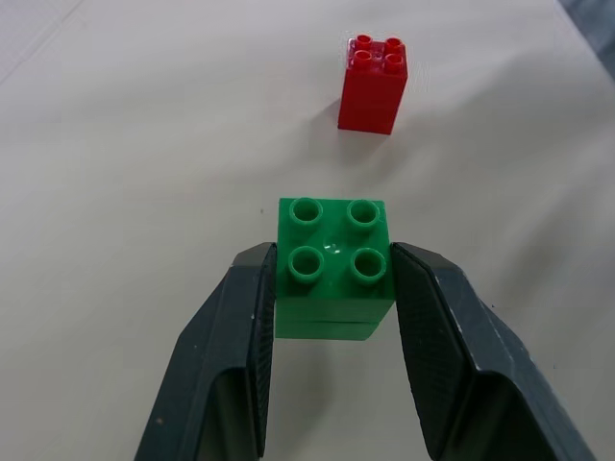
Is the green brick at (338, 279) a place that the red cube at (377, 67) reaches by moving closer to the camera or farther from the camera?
closer
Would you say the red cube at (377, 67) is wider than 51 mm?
nope
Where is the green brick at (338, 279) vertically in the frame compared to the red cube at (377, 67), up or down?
down
